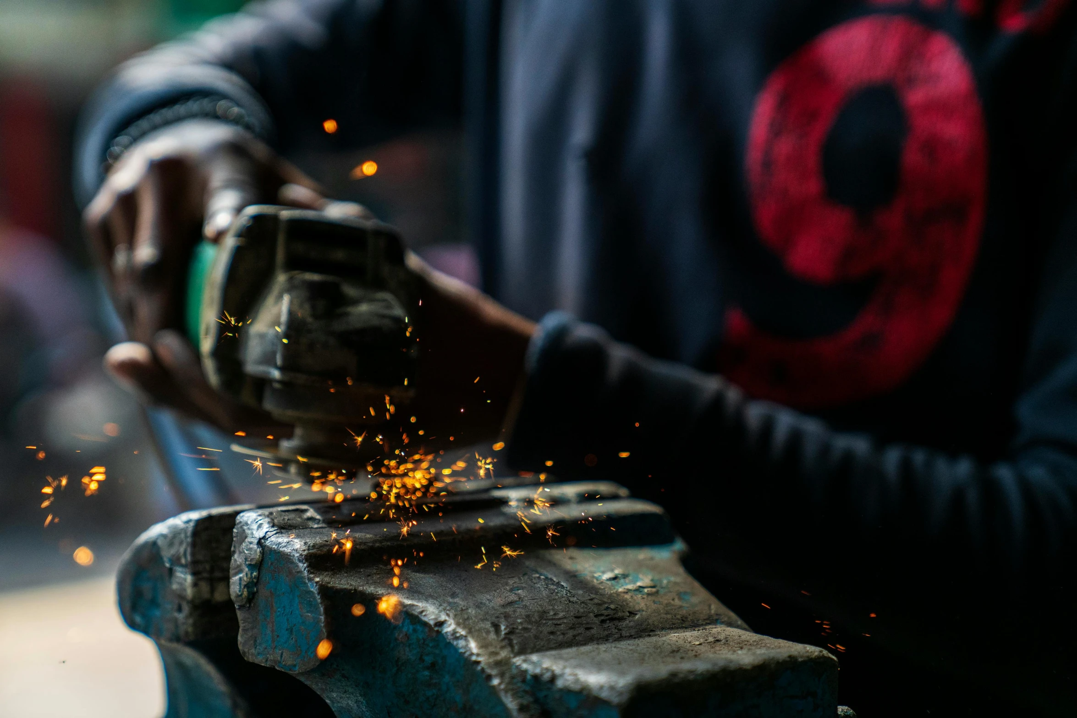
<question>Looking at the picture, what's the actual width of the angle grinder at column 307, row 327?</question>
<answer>9.5cm.</answer>
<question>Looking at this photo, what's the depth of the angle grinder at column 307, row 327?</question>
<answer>37.1cm.</answer>
